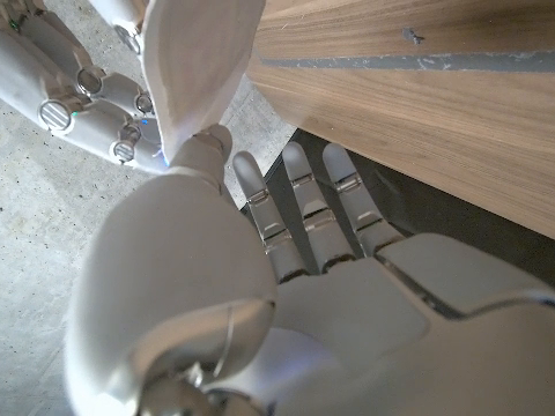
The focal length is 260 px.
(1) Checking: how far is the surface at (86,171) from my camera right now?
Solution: 72.4 centimeters
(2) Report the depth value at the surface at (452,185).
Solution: 43.6 centimeters
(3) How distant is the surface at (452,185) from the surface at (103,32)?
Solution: 84.5 centimeters
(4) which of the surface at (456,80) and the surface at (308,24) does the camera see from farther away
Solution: the surface at (308,24)
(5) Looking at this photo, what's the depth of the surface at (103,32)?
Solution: 64.2 centimeters
